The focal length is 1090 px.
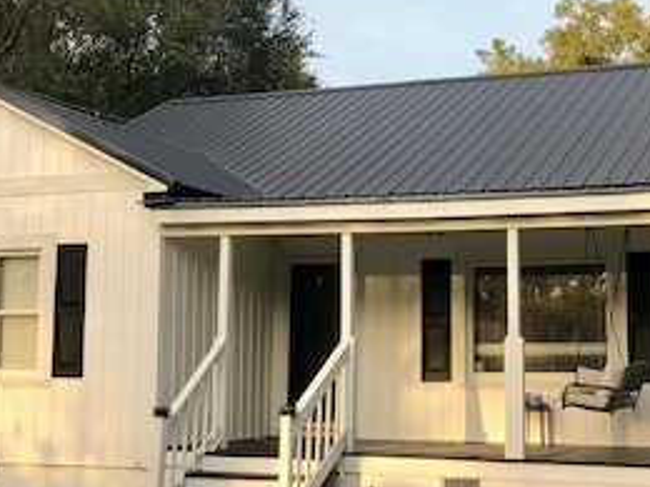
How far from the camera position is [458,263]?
11.6 m

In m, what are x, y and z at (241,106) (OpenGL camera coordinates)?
(-1.17, 1.95, -15.63)

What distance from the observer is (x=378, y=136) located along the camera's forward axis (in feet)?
42.2

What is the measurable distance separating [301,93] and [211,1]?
1062 centimetres

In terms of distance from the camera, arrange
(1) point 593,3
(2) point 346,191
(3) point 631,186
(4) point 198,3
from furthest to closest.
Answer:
1. (1) point 593,3
2. (4) point 198,3
3. (2) point 346,191
4. (3) point 631,186

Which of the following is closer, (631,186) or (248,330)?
(631,186)

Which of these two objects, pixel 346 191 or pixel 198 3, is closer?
pixel 346 191

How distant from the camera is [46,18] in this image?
24.1 m

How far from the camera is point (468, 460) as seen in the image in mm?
9455

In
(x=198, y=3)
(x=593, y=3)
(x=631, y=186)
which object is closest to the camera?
(x=631, y=186)

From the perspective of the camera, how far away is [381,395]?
38.7 ft

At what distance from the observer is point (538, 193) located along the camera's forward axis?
9533mm

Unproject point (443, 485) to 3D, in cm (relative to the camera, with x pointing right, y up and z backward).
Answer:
(106, -215, -957)

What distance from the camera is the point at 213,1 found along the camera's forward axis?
25484mm

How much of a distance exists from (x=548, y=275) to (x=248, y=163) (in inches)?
147

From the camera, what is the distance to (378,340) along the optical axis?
11.9 m

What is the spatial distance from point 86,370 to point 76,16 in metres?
15.1

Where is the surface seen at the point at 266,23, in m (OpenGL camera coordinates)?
(-1.46, 5.61, -28.04)

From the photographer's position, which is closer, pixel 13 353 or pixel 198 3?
pixel 13 353

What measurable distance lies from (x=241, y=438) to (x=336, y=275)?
213 centimetres

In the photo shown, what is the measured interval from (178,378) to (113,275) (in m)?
1.22

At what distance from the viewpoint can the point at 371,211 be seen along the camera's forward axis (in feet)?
33.3

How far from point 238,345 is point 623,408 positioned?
13.7 feet
